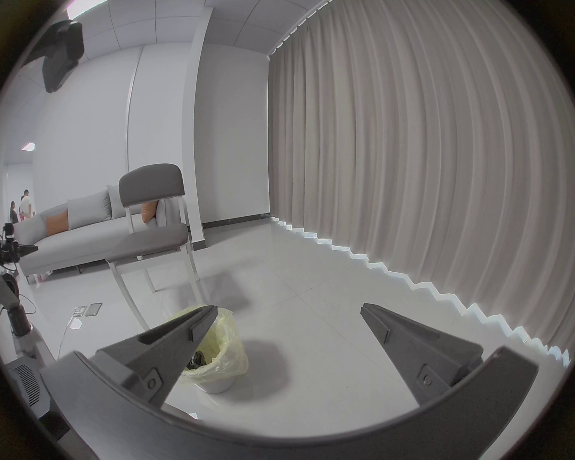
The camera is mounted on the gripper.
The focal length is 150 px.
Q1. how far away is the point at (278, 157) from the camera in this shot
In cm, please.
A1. 208.4cm

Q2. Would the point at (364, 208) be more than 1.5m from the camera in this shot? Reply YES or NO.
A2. NO

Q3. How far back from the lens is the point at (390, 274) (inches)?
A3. 39.7in

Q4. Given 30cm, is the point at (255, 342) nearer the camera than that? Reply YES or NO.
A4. NO

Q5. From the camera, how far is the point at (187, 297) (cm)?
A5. 82.6cm

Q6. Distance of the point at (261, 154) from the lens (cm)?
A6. 227.9cm

